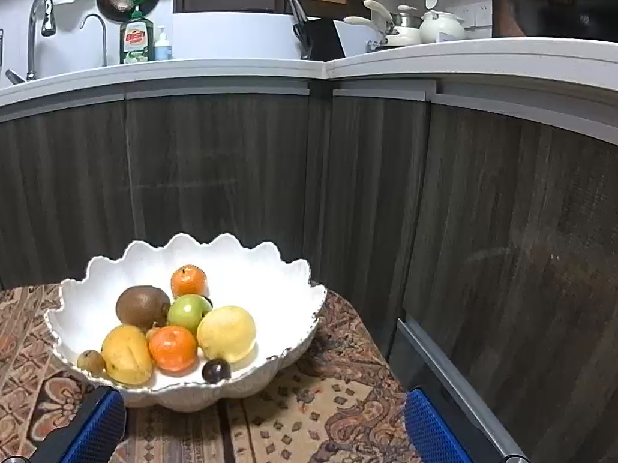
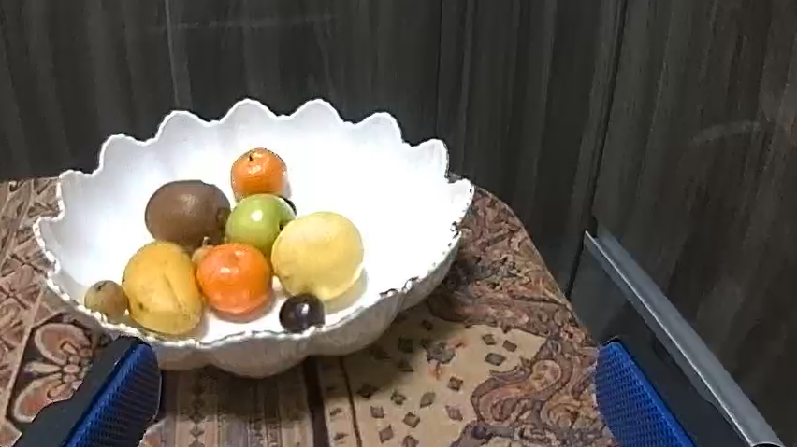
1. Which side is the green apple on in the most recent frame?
left
